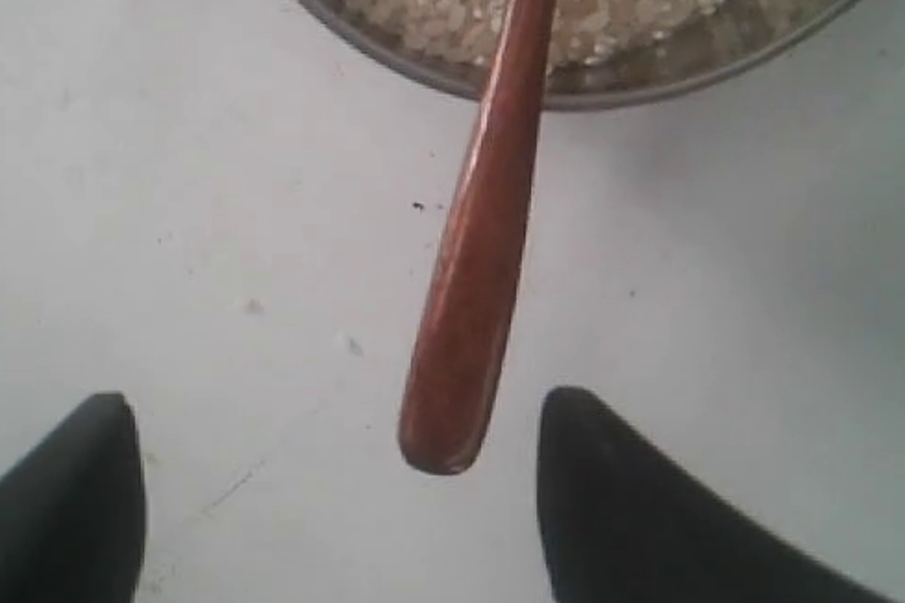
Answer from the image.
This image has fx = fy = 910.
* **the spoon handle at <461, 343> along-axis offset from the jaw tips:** 38mm
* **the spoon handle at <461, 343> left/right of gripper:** right
